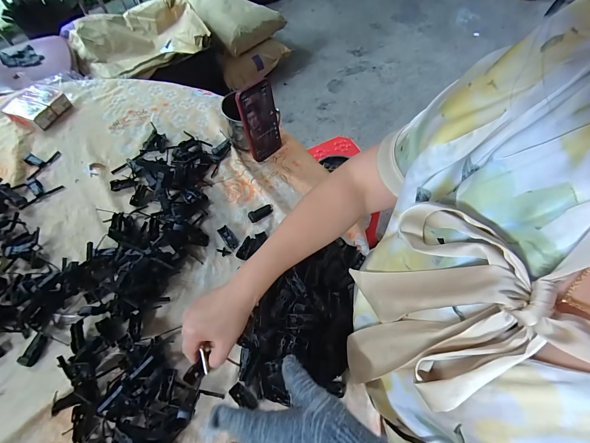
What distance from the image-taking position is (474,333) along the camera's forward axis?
0.638 ft

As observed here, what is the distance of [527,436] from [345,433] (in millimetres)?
162

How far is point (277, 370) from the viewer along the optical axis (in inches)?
16.90

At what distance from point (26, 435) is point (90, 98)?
0.710 metres

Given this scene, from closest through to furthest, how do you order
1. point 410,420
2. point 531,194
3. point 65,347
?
point 531,194
point 410,420
point 65,347

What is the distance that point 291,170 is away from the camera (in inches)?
25.22

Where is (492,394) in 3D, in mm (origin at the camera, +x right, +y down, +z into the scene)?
(129, 113, 191)

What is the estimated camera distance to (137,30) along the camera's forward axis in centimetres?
176.3

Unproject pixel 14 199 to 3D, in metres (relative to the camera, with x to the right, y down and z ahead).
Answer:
(-0.545, -0.044, 0.567)

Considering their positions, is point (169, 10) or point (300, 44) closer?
point (169, 10)

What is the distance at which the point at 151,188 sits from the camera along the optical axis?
60.0 cm

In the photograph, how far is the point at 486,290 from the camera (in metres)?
0.181

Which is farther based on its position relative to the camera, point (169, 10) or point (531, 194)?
point (169, 10)

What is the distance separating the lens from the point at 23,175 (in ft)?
2.037

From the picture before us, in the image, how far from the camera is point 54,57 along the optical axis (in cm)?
150.6

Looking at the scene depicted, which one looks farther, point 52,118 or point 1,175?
point 52,118

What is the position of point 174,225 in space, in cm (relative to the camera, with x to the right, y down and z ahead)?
(-21.2, 0.7, 51.2)

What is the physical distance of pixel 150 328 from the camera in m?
0.480

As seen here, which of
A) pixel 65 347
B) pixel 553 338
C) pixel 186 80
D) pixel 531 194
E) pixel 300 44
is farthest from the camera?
pixel 300 44

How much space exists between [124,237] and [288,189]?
32.5cm

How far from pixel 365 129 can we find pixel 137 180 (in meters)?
1.509

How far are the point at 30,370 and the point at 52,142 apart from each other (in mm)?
489

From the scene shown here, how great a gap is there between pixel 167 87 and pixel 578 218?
0.848m
